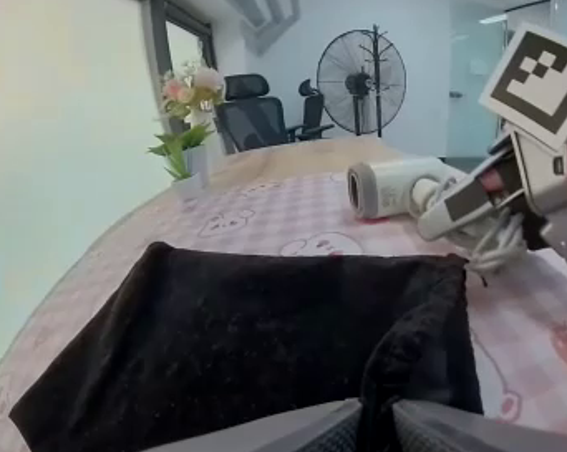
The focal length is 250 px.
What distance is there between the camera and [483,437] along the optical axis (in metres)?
0.041

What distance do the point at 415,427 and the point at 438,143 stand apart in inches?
152.85

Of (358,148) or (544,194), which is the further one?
(358,148)

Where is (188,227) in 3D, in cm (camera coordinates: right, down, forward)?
(-15.5, 0.0, 42.7)

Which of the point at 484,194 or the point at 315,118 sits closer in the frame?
the point at 484,194

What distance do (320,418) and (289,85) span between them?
139.30 inches

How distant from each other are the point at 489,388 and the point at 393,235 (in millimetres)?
193

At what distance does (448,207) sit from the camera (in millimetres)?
168

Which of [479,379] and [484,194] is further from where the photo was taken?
[484,194]

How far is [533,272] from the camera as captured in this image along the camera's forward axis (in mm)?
149

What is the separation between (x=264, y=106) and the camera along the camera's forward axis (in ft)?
6.198

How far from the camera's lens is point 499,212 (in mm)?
146

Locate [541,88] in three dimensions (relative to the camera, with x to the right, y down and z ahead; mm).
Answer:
(134, -91, 88)

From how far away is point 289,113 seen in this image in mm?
3225

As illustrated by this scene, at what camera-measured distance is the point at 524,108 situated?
0.099 m

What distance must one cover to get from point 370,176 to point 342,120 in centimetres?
202.5

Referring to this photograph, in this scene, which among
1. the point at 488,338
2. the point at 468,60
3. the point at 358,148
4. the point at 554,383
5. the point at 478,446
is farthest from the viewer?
the point at 468,60

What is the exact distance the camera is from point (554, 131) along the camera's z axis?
0.084 metres

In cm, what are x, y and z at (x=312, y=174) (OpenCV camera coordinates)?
(6.1, -11.6, 57.0)

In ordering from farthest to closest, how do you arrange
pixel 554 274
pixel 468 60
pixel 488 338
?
1. pixel 468 60
2. pixel 554 274
3. pixel 488 338

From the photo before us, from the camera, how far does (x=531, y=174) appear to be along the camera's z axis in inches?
4.00

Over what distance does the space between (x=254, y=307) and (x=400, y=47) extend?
3.736m

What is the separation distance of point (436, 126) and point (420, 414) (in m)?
3.851
